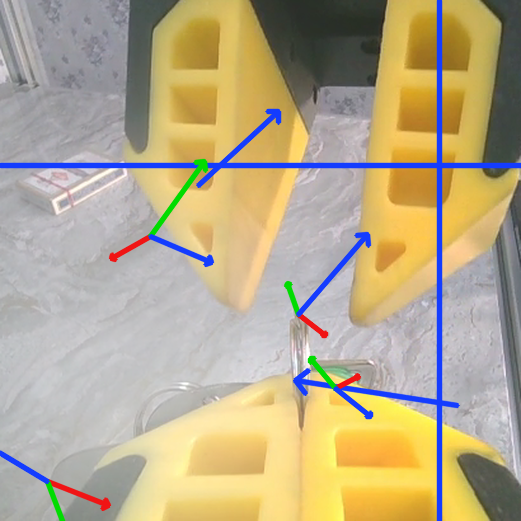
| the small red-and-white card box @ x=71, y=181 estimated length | 86 mm |
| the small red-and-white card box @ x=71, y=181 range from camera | 484 mm |
